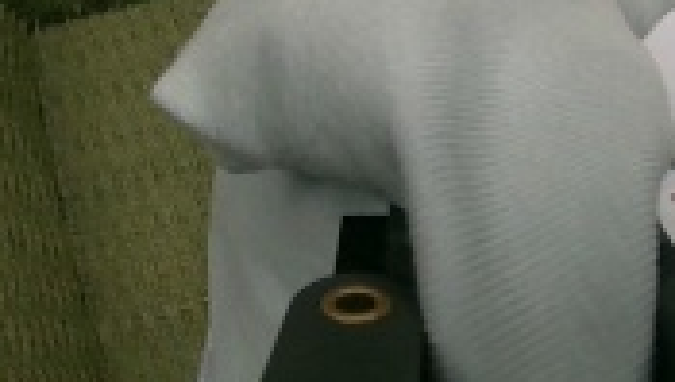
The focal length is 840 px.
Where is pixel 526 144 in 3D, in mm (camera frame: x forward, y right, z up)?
(74, 17, 4)

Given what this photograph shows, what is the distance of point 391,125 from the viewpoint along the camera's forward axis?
81mm

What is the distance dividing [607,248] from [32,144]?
41.9cm

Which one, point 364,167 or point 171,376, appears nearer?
point 364,167

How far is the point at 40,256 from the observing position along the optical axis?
424mm

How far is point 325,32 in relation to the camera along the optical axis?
0.089 meters

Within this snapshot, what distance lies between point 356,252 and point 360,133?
1.6 cm

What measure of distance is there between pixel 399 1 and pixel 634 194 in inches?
1.19

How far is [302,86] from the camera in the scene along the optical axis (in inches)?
3.66

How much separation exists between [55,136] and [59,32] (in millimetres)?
60

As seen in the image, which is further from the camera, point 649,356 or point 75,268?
point 75,268

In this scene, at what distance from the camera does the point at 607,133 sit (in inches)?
2.96

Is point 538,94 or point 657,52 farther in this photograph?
point 657,52

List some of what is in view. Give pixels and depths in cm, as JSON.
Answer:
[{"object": "cloth", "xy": [453, 48], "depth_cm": 7.9}, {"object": "basket", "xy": [28, 106], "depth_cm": 45.9}]

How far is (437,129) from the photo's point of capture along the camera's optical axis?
0.253ft

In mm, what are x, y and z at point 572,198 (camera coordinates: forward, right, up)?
(73, 21, -1)

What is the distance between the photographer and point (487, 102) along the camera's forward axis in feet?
0.247

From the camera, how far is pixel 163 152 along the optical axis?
18.35 inches
